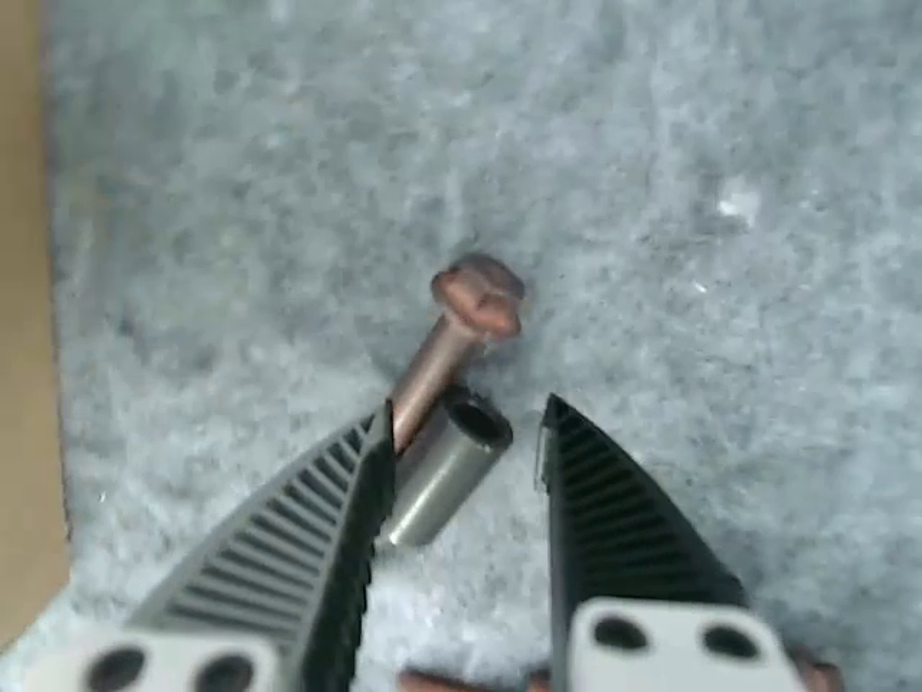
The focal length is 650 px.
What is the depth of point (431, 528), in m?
0.14
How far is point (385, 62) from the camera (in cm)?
11.9
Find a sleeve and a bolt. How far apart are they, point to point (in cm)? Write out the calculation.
Sleeve: pixel (444, 473), depth ≈ 13.5 cm
Bolt: pixel (458, 329), depth ≈ 12.9 cm
Difference across the image ≈ 3.0 cm
Depth difference = 13.5 − 12.9 = 0.6 cm
Straight-line distance = √(difference across the image² + depth difference²) = √(3.0² + 0.6²) = 3.1 cm
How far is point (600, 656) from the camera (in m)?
0.07
